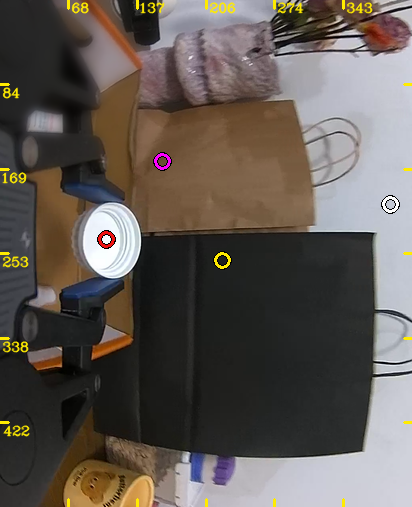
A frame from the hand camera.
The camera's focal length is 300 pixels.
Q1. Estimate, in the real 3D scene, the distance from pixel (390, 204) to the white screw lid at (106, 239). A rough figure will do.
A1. 410 millimeters

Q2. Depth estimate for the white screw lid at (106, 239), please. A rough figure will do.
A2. 135 millimeters

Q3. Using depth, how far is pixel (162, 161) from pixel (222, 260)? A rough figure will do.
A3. 173 millimeters

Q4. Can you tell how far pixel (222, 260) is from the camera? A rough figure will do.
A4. 317 millimeters

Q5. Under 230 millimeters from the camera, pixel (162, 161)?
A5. no

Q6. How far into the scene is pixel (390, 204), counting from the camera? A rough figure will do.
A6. 378 millimeters

